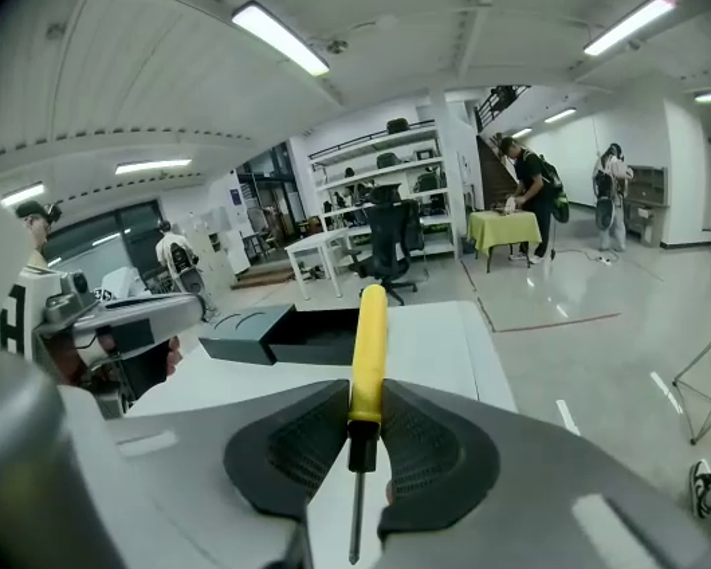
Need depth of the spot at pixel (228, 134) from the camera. About 2.81 metres
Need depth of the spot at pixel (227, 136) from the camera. About 2.84 metres
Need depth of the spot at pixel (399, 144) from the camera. About 2.69 metres
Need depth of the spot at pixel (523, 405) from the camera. About 0.78 metres
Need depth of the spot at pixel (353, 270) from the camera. About 2.10 metres
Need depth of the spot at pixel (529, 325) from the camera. About 1.25 metres
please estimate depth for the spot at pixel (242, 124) About 2.65 metres
